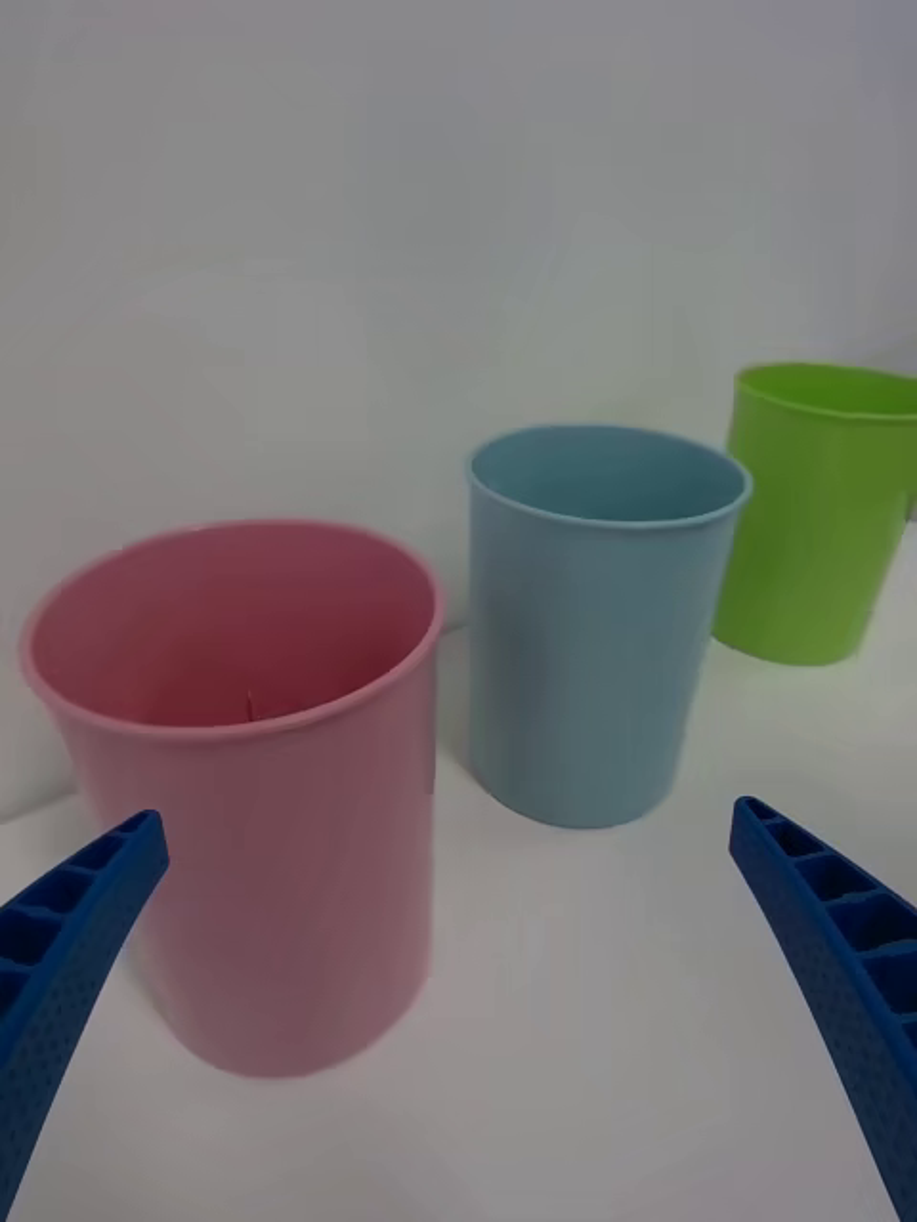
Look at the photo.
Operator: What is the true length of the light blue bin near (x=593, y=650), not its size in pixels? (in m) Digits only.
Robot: 0.269
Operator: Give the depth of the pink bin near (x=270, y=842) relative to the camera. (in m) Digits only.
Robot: 0.274
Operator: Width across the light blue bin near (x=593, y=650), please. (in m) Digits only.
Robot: 0.144
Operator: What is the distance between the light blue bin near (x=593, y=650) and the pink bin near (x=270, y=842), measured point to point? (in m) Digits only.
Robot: 0.216
